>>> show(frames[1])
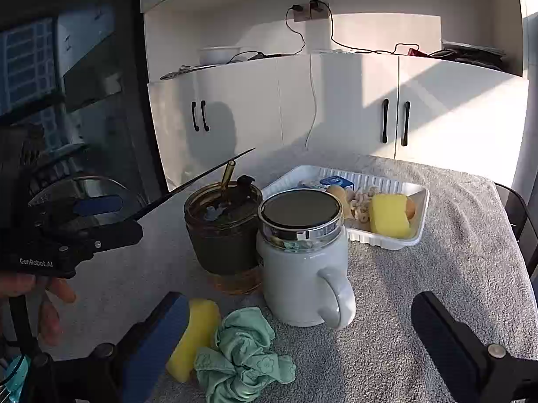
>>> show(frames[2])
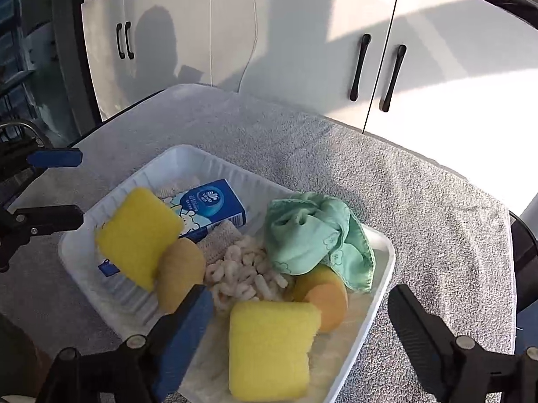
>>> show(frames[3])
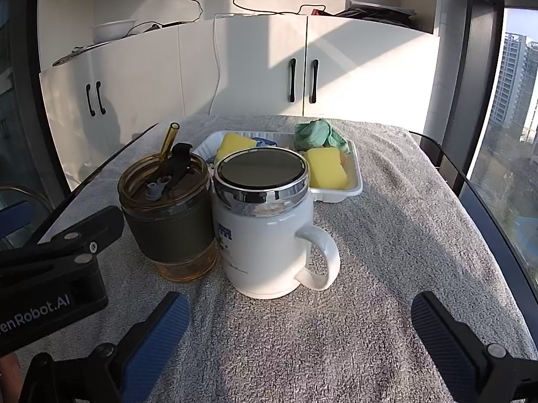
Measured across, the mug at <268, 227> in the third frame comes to 0.082 meters.
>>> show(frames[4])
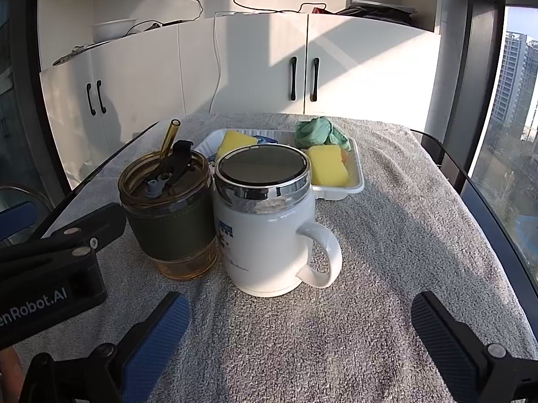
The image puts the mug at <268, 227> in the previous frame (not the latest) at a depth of 0.198 meters.
